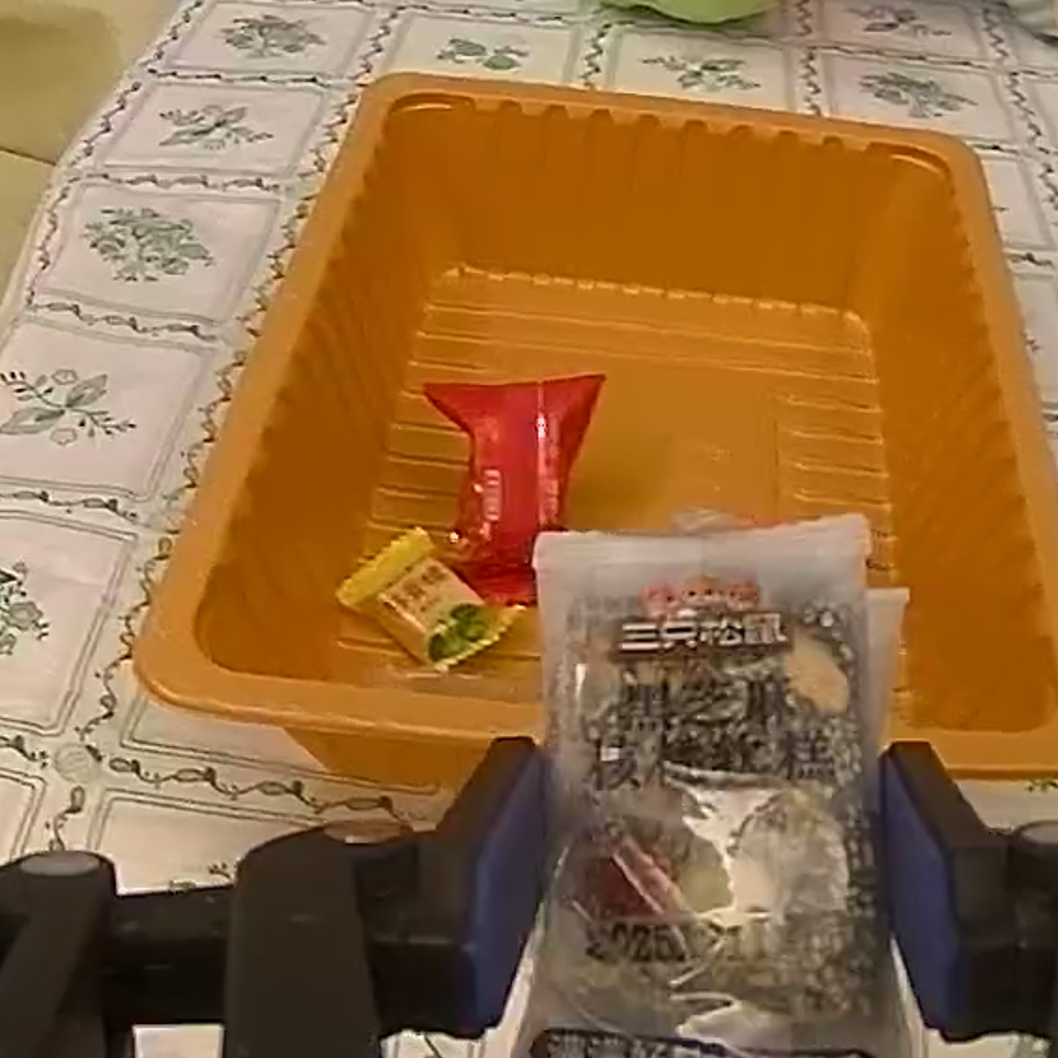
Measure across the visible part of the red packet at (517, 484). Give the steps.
Real size ≈ 6.1 cm
Edge pixels: (512, 384), (525, 604)
Apparent size = sqrt((525 - 512)^2 + (604 - 384)^2) = 220 px
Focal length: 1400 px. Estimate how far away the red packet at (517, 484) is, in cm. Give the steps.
Depth = focal length * real size / apparent size = 1400 * 6.1 / 220 = 38.8 cm
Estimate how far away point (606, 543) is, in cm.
16.5
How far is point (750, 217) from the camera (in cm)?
49.0
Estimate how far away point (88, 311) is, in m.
0.453
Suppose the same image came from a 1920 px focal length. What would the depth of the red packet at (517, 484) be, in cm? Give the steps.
Depth = focal length * real size / apparent size = 1920 * 6.1 / 220 = 53.2 cm
